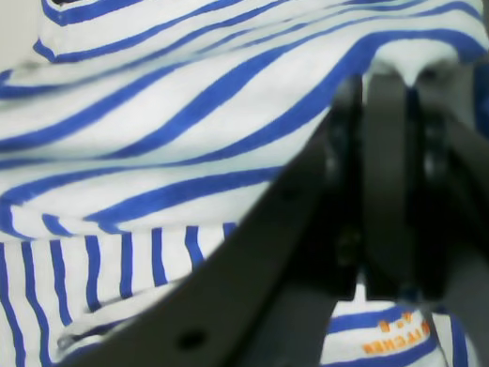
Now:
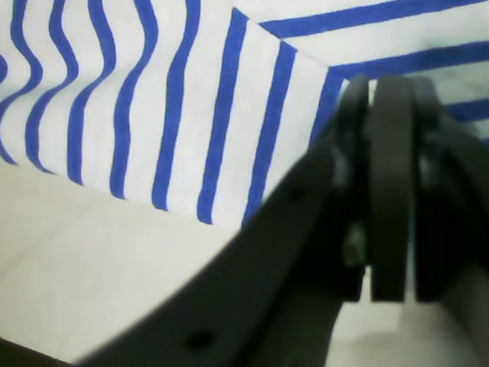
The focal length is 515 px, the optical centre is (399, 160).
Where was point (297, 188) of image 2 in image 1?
on the gripper
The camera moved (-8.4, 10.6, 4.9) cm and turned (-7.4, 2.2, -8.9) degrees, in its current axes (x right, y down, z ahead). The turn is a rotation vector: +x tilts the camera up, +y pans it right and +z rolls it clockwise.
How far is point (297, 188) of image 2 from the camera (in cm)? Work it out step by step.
Same point in image 1: it moves with the camera, so can't triangulate
Depth by eye ~ 8.7 cm
